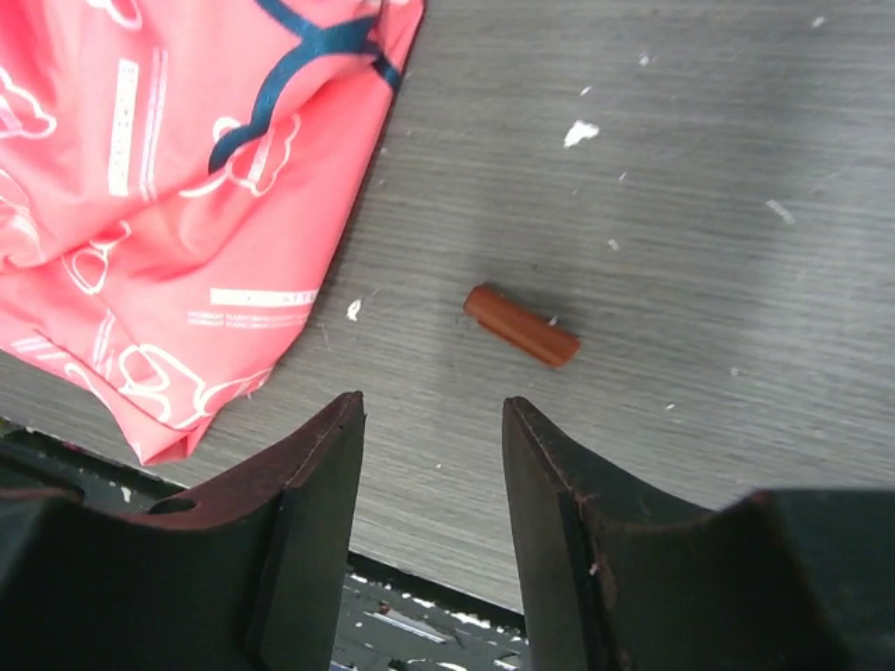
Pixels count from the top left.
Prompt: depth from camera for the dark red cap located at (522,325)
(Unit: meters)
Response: 0.190

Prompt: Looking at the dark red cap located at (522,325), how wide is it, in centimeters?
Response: 1.3

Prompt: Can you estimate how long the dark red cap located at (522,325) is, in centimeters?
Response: 4.2

